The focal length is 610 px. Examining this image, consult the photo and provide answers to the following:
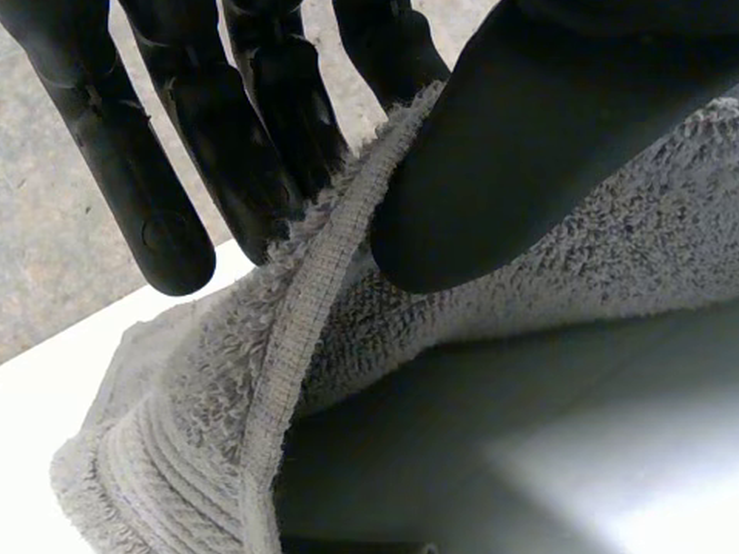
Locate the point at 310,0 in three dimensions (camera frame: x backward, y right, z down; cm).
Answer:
(-67.1, -6.6, -30.9)

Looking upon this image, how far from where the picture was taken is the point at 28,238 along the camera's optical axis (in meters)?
0.606

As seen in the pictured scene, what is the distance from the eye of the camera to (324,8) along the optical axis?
0.679 meters

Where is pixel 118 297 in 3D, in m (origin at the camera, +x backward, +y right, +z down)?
(-0.650, -0.274, 0.022)

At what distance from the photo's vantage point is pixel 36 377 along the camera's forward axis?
53.2cm

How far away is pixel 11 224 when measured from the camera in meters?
0.597

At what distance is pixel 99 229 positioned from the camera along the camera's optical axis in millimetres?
630

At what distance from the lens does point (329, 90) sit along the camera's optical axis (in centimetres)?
70.0

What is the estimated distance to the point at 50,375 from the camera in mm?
521

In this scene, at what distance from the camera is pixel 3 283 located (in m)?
0.605

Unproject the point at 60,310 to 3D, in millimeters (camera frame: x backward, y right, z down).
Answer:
(-631, -328, 36)

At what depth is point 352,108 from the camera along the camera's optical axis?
714mm
